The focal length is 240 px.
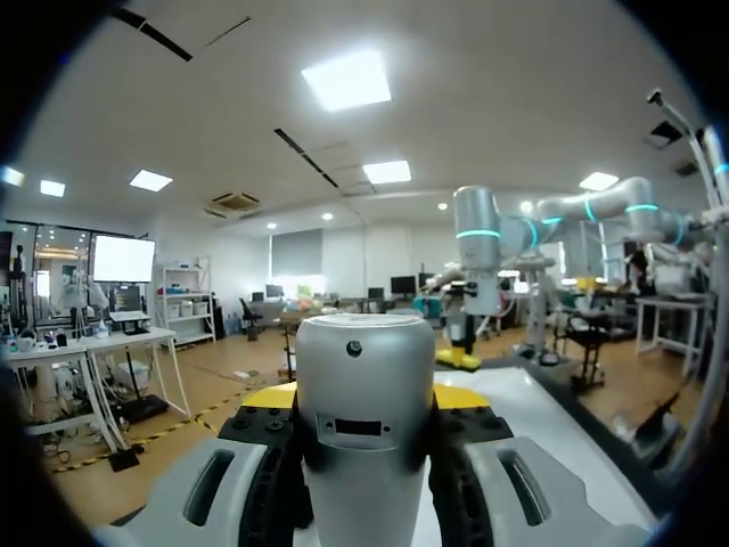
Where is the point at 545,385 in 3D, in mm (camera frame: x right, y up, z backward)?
(453, -269, -462)

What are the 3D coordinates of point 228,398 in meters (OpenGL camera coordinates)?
(-1.359, -1.116, -1.831)

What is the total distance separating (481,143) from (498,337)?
312.2 cm

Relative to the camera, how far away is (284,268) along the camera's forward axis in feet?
17.628

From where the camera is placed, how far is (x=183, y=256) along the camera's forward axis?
145.14 inches

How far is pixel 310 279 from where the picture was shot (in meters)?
5.211

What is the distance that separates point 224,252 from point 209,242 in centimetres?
47.5

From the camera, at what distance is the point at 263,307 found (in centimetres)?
510.3

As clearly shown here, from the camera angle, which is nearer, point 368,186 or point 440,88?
point 440,88

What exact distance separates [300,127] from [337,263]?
331.1 centimetres

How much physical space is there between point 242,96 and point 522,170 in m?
3.654

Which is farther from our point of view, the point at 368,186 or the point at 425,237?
the point at 425,237

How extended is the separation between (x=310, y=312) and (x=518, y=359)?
1921 millimetres

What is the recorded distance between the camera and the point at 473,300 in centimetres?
46.6

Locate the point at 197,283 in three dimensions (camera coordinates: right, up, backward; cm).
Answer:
(-353.1, -2.3, -403.5)

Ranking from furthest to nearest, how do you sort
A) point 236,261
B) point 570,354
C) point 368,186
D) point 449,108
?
point 236,261, point 368,186, point 570,354, point 449,108

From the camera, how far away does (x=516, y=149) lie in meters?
2.312

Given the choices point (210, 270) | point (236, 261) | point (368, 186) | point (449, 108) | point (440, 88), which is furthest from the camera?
point (236, 261)

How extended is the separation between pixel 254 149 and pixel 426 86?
1953 millimetres

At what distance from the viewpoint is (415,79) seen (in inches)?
55.95

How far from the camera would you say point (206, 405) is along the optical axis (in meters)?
1.608

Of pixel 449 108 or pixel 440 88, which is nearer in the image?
pixel 440 88

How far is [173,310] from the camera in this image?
10.341ft
